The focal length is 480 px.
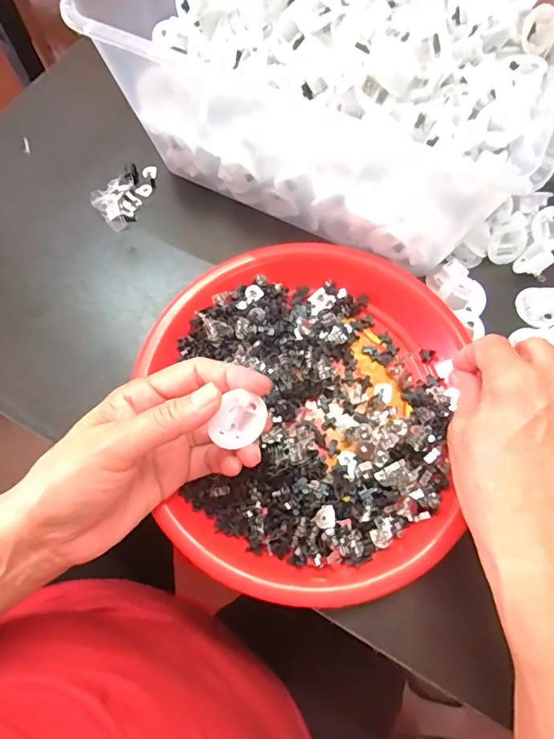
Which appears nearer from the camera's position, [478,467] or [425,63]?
[478,467]

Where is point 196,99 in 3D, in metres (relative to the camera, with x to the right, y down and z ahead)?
(-0.059, -0.197, 0.334)

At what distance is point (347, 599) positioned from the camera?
27.9 cm

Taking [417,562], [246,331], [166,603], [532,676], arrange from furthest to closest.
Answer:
[166,603], [246,331], [417,562], [532,676]

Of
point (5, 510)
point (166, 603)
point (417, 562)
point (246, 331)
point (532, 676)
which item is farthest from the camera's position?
point (166, 603)

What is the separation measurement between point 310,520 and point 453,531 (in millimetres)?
84

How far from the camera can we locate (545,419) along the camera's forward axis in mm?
229

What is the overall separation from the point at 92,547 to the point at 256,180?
264 millimetres

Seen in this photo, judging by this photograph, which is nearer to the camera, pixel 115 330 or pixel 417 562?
pixel 417 562

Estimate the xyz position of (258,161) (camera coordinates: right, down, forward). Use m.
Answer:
(-0.014, -0.155, 0.344)

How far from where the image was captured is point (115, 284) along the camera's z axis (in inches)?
15.01

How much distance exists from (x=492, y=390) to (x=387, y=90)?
223 millimetres

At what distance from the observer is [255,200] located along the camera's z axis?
389mm

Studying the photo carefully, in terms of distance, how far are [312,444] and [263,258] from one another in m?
0.141

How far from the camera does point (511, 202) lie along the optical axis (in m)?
0.367

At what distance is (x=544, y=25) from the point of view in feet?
1.122

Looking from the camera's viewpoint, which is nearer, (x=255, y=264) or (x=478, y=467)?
(x=478, y=467)

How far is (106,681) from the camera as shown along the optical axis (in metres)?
0.289

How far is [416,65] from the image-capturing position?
12.46 inches

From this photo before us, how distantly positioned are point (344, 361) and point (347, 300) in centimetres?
4.9

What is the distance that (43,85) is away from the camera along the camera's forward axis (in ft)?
1.420

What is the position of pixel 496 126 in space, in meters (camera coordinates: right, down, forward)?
(0.151, -0.167, 0.314)

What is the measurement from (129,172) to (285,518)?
0.308 metres
